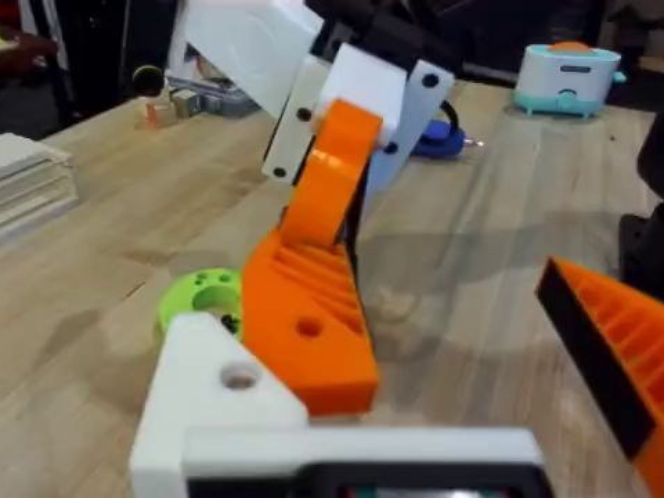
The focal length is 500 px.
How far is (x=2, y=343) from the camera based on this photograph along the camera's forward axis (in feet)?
1.204

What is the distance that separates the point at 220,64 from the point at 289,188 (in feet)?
0.968

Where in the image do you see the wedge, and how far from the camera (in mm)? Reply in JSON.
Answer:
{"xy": [311, 311], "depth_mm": 151}

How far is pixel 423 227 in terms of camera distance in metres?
0.530

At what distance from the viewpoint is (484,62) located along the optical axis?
190.5cm

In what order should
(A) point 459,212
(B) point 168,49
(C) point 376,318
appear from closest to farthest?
(B) point 168,49, (C) point 376,318, (A) point 459,212

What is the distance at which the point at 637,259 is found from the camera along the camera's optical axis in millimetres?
469

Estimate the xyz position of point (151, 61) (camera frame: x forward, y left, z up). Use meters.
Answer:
(0.315, 0.115, 0.119)

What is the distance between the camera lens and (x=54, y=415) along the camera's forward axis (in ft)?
1.053

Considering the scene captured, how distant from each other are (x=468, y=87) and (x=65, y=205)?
69.7 centimetres

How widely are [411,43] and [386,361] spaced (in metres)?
0.232

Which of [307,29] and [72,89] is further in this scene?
[72,89]

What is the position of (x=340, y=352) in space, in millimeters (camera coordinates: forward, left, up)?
(140, -2, -29)

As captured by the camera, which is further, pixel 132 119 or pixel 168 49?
pixel 132 119

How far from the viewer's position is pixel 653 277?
44.9 centimetres

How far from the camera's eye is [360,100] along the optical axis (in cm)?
19.7

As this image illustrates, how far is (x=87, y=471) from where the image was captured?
0.959ft

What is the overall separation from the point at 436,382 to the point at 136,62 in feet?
0.972

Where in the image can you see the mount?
(208, 394)
